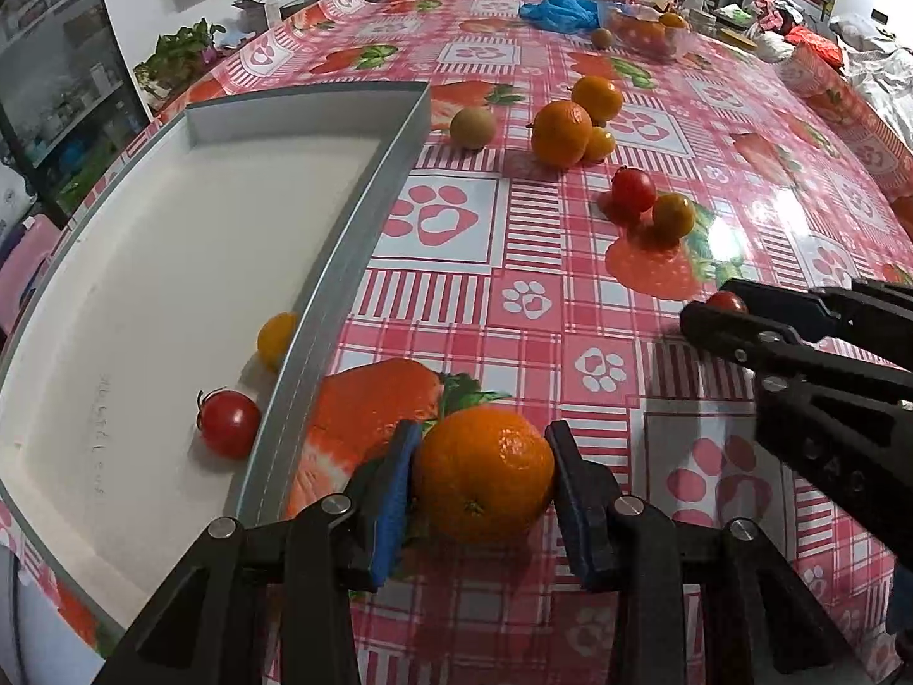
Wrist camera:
If fog creeps into the image from the top edge, which of the yellow tomato at [275, 339] or the orange mandarin at [484, 476] is swallowed first? the yellow tomato
In a left-right flipped copy of this picture, which side would the orange mandarin at [484, 476] be on relative to the yellow tomato at [275, 339], right or left? left
